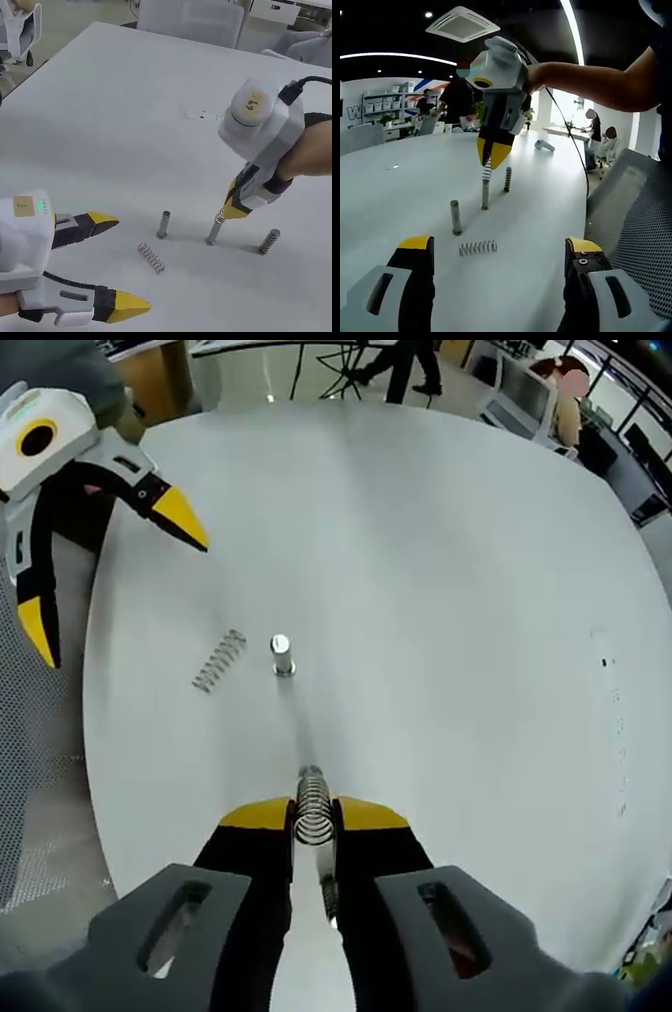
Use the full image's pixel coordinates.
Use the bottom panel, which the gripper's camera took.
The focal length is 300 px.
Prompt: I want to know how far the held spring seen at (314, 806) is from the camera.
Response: 11.4 cm

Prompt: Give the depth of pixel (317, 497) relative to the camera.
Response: 26.1 cm

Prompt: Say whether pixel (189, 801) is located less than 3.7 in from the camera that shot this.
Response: no

